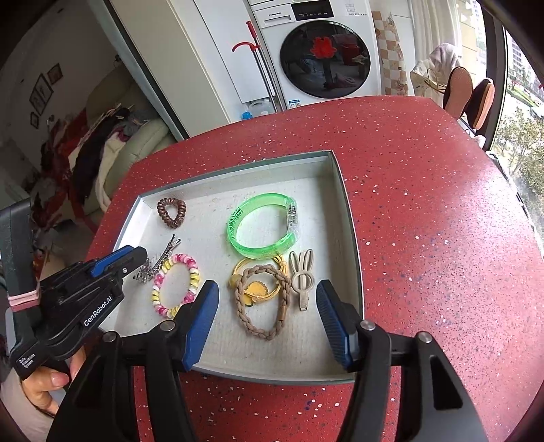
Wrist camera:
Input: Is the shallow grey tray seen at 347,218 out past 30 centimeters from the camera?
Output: Nope.
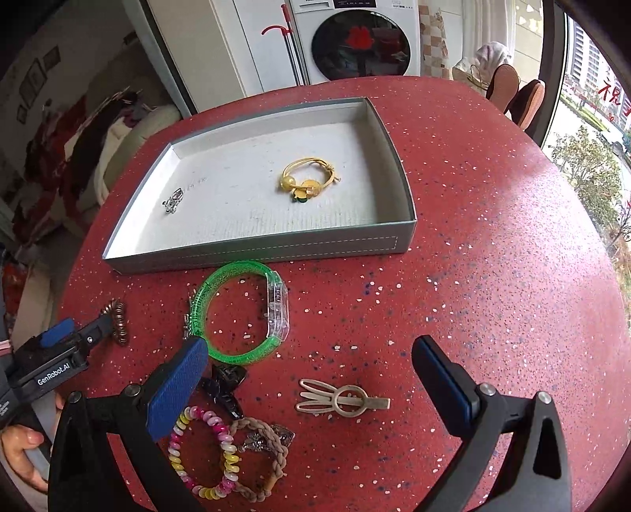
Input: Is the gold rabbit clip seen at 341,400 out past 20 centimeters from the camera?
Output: Nope.
